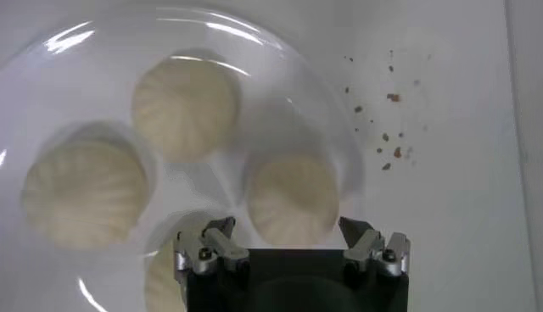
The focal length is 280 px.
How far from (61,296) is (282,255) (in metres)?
0.193

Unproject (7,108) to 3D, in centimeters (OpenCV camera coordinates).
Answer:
(-19.4, -3.5, 20.0)

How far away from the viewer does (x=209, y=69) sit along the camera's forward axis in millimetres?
235

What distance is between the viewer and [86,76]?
0.216 m

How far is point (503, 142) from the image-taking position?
306 millimetres

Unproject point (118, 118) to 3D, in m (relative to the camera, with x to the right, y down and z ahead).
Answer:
(-0.128, -0.032, 0.227)

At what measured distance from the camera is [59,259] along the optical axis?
21.8cm

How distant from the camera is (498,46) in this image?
1.003 ft

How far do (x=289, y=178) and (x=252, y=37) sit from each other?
123mm

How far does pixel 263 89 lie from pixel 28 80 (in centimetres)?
17.7

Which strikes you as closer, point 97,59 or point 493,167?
point 97,59

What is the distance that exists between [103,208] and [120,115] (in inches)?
2.99

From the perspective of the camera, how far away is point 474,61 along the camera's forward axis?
0.300 metres

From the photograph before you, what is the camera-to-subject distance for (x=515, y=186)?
30.9 centimetres

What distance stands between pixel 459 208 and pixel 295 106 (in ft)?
0.683

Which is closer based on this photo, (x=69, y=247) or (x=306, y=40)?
(x=69, y=247)

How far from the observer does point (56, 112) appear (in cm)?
21.3

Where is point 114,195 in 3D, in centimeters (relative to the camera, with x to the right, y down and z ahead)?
(-12.7, 3.0, 22.0)

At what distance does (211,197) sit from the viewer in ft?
0.799

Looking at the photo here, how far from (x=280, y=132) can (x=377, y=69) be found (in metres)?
0.119

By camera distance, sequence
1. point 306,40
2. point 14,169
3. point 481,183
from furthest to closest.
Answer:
point 481,183 → point 306,40 → point 14,169

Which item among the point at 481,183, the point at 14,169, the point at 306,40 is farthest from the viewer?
the point at 481,183
